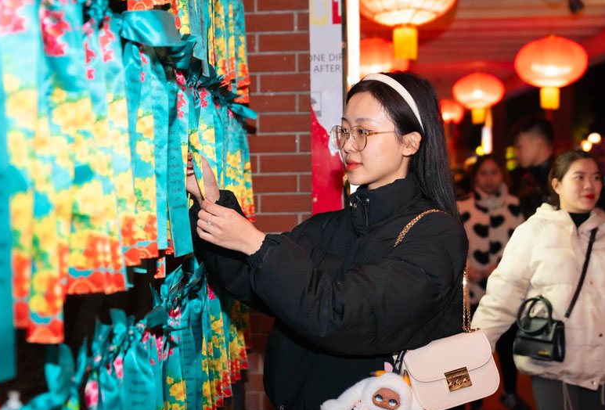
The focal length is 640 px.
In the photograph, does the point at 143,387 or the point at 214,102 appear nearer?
the point at 143,387

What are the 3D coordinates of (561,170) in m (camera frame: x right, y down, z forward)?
(1.16, -0.15, 2.95)

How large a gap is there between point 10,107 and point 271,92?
225 centimetres

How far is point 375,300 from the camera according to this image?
1484 millimetres

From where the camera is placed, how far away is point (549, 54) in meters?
6.32

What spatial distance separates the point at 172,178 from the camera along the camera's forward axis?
1.57 meters

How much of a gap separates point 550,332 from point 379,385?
4.53ft

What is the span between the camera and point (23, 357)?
113cm

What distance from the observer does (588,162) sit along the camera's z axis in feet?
9.53

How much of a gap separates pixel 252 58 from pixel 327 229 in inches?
54.2

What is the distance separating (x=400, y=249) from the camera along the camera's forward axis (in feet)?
5.39

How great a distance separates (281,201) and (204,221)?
1.54 metres

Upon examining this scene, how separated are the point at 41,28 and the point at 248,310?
79.1 inches

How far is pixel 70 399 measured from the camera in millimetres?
1074

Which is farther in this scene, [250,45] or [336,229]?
[250,45]

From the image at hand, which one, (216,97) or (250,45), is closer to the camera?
(216,97)

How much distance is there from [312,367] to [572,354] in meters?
1.47

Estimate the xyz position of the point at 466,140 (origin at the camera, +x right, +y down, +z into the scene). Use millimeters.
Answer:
(4871, -1915, 19374)

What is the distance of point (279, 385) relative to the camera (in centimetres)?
181

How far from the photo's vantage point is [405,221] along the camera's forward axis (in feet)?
5.83

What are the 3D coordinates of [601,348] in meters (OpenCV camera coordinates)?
(1.25, 0.60, 2.74)

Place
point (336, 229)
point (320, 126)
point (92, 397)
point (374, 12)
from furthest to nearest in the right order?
1. point (374, 12)
2. point (320, 126)
3. point (336, 229)
4. point (92, 397)

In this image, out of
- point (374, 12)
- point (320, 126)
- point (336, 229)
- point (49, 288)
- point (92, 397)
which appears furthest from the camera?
point (374, 12)
